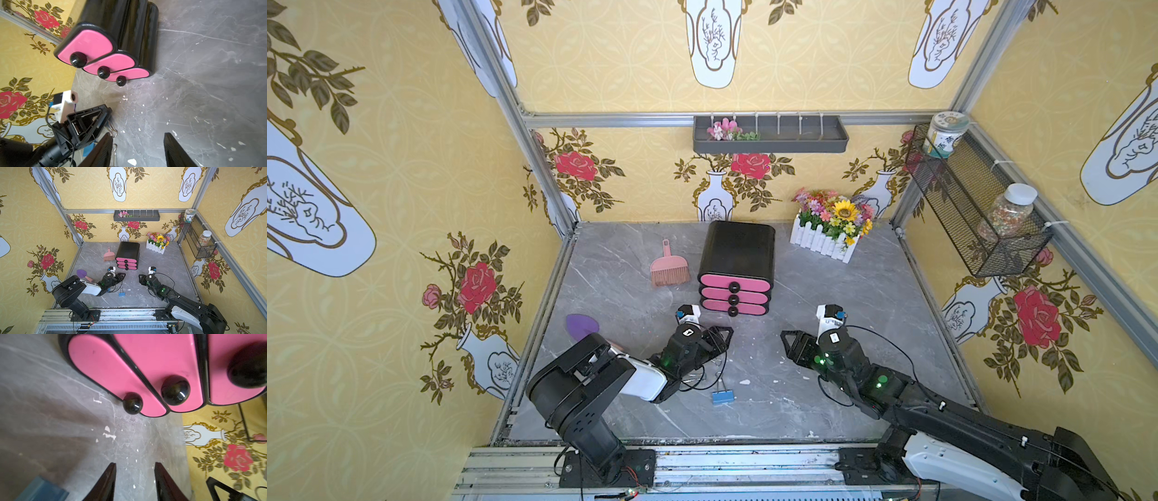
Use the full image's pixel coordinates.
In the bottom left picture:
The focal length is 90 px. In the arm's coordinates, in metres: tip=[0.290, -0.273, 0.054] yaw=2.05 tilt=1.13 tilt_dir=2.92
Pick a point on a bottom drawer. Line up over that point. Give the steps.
Bottom drawer: at (110, 374)
Where the gripper would land: (104, 462)
Gap right in the image: about -0.029 m (measured parallel to the ground, though from here the point appears right of the landing spot)
Gap up in the image: about 0.093 m
Image right, in the arm's axes = (cos(yaw), sin(yaw)) = (cos(2.05), sin(2.05)) = (-0.461, 0.887)
Image up, in the arm's axes = (-sin(yaw), cos(yaw)) = (-0.887, -0.461)
Move = gap right * image right + gap up * image up = -0.029 * (-0.461, 0.887) + 0.093 * (-0.887, -0.461) = (-0.069, -0.069) m
New position = tip + move = (0.290, -0.273) + (-0.069, -0.069) = (0.221, -0.342) m
Distance to move = sqrt((-0.069)^2 + (-0.069)^2) = 0.098 m
Lined up before the move (within 0.02 m)? 0.098 >= 0.02, so no
